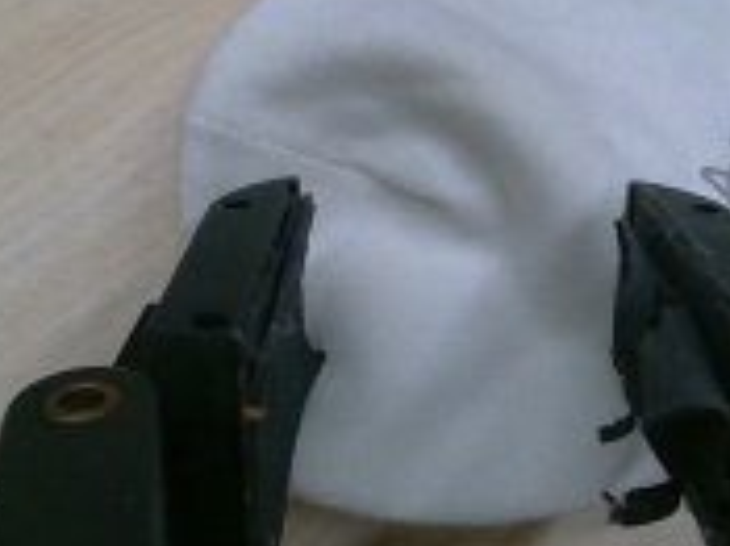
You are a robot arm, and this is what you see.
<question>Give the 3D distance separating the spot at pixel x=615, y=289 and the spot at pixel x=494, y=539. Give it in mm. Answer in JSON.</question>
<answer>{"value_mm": 32}</answer>
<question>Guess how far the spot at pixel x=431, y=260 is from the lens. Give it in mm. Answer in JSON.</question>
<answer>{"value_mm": 103}</answer>
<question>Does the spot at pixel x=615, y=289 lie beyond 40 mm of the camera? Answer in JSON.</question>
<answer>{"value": true}</answer>
